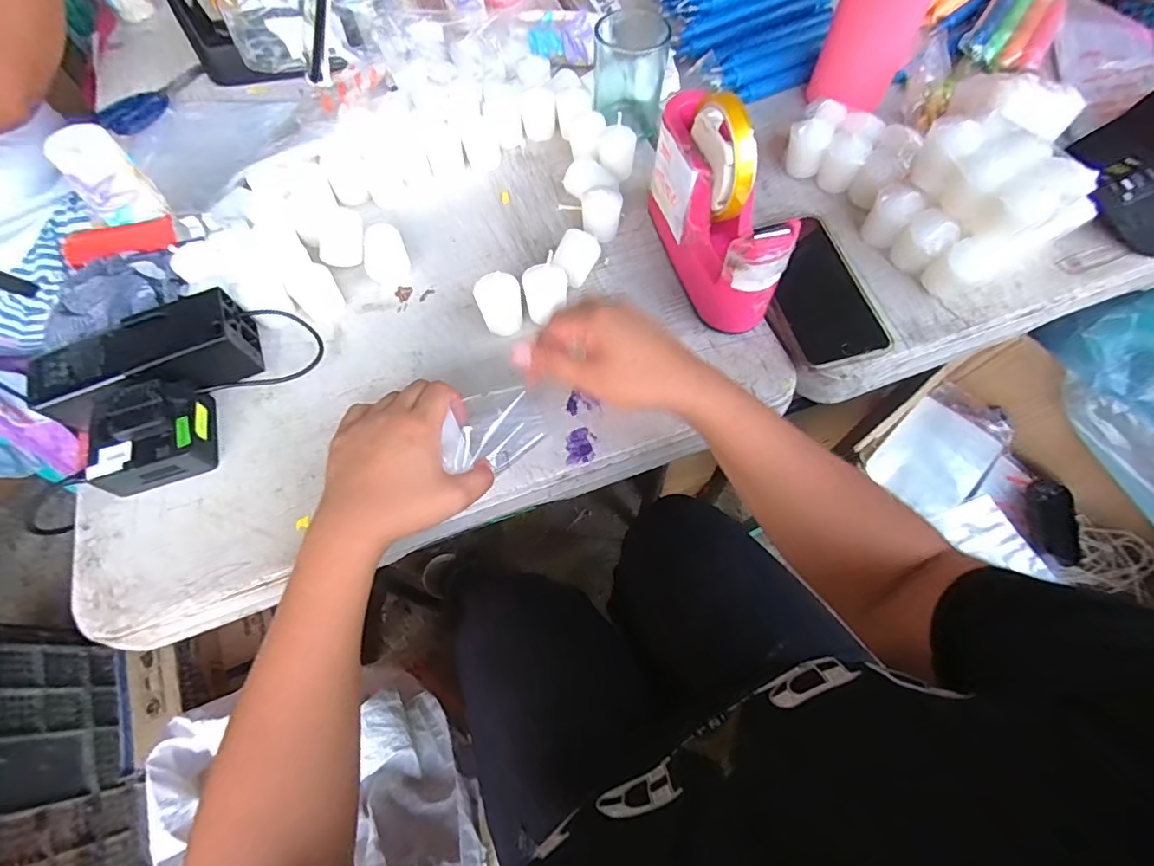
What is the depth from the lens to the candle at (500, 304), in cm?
45.9
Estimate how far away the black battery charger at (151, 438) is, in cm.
41.5
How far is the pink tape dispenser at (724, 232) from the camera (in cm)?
44.3
